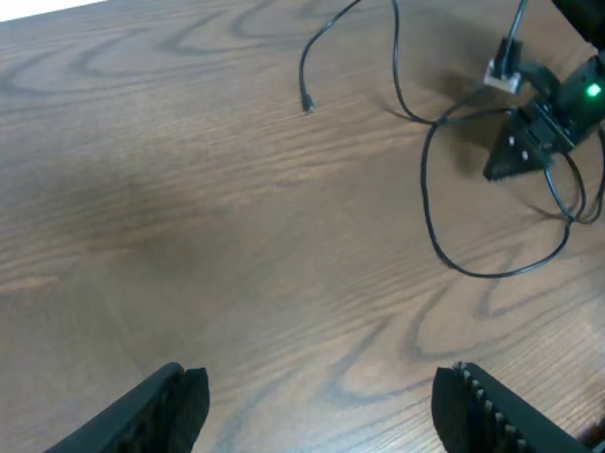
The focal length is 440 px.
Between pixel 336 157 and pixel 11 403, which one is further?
pixel 336 157

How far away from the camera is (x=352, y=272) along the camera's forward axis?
1.576 feet

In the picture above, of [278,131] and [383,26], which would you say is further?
[383,26]

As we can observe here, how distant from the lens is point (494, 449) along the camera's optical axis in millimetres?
77

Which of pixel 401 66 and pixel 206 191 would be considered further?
pixel 401 66

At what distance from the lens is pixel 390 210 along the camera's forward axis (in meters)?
0.52

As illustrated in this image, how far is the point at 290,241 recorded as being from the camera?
1.597ft

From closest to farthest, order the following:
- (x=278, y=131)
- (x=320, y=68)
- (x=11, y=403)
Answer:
(x=11, y=403)
(x=278, y=131)
(x=320, y=68)

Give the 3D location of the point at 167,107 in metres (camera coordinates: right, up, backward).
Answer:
(-0.163, 0.144, -0.539)

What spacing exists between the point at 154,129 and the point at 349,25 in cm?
32.1

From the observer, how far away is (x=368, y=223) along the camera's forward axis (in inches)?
19.98

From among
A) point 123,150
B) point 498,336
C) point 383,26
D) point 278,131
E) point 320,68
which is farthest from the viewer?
point 383,26

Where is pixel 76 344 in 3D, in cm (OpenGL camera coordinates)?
(-21.1, -11.0, -41.8)

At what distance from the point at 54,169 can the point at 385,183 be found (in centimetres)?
37.2

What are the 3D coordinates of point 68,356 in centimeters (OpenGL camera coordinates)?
(-21.6, -12.0, -41.3)

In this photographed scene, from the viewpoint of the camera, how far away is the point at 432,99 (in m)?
0.60

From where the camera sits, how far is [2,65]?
1.758ft

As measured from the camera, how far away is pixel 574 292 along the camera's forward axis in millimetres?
504

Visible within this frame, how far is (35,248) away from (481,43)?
65.1 cm

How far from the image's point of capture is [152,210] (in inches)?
18.99

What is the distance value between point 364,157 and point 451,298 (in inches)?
7.80

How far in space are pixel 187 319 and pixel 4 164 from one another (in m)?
0.26

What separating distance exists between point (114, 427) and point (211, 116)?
1.667 feet
